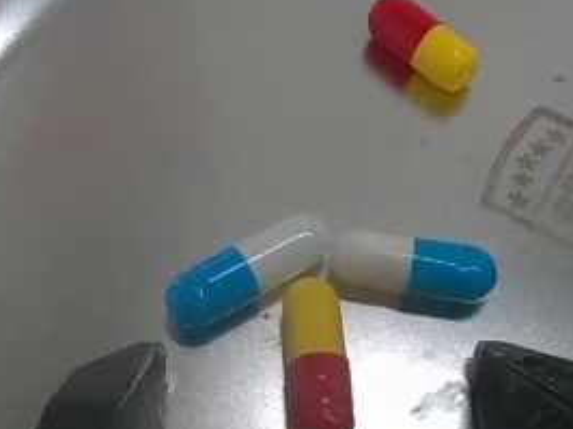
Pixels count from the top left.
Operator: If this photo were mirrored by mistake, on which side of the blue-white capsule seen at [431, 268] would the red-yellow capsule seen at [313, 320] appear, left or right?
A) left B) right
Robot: B
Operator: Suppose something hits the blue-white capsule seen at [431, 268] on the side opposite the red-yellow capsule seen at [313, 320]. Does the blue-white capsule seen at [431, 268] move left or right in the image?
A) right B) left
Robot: B
